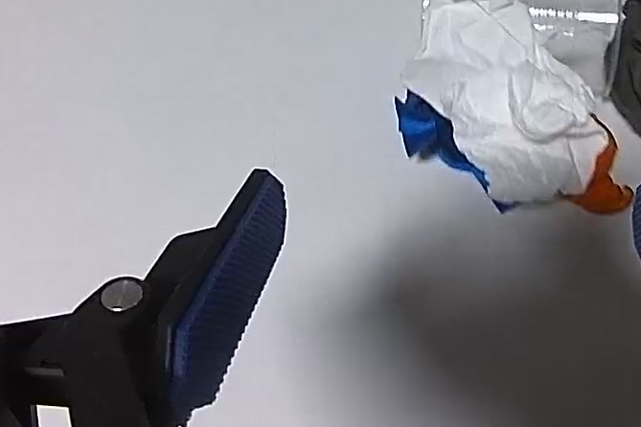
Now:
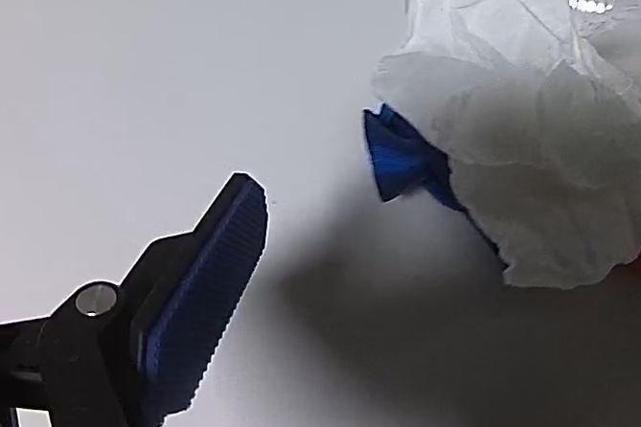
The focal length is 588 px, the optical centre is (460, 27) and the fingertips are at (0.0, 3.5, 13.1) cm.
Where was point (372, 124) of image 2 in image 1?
[400, 105]
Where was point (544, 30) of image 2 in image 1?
[514, 41]
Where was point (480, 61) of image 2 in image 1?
[471, 62]
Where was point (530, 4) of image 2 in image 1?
[504, 24]
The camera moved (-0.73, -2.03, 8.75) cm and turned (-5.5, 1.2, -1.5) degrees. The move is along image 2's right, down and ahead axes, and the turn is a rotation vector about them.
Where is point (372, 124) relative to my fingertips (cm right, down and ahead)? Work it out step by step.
Match in image 1: (400, 105)
Lens distortion: small
Without the rotation = (400, 105) rotated by (5.5, -1.2, 1.5) degrees = (387, 46)
Shift in y = 46 − 124 = -78 px
Pixels from centre = 46 − 27 = 19 px
Depth = (focal length × move down − pixels from centre × move ahead) / shift = (588 × (-2.03) − 19 × 8.75) / (-78) = (-1193.64 − 166.25) / (-78) = -1359.89 / (-78) = 17.4 cm
Right of the camera = (x − centre x) × depth / focal length = (372 − 460) × 17.4 / 588 = -2.6 cm
Down from the camera = (y − centre y) × depth / focal length = (124 − 27) × 17.4 / 588 = 2.9 cm
Offset = (right, down, depth) − fingertips = (-2.6, 2.9, 17.4) − (0.0, 3.5, 13.1) = (-2.6, -0.6, 4.3) cm
Would closing now pinch that exact spot? no
